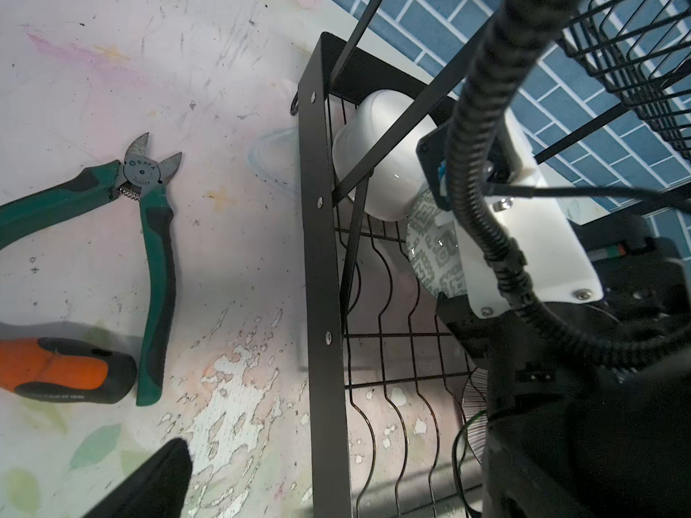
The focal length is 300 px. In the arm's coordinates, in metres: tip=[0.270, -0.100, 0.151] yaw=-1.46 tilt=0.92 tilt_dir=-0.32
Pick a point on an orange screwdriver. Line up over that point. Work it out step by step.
Orange screwdriver: pixel (49, 369)
Spot straight below the gripper: (230, 418)
Error right in the picture ~ -0.098 m
Error up in the picture ~ 0.027 m
Picture right, in the arm's axes = (cos(yaw), sin(yaw)) = (cos(-1.46), sin(-1.46)) = (0.111, -0.994)
Picture up, in the arm's axes = (-sin(yaw), cos(yaw)) = (0.994, 0.111)
Move = error right * picture right + error up * picture up = -0.098 * (0.111, -0.994) + 0.027 * (0.994, 0.111) = (0.016, 0.100) m
Target = tip + move = (0.270, -0.100) + (0.016, 0.100) = (0.286, 0.000) m
Length of the move = sqrt(0.016**2 + 0.100**2) = 0.101 m
Lined up to begin with (within 0.02 m)? 0.101 >= 0.02, so no
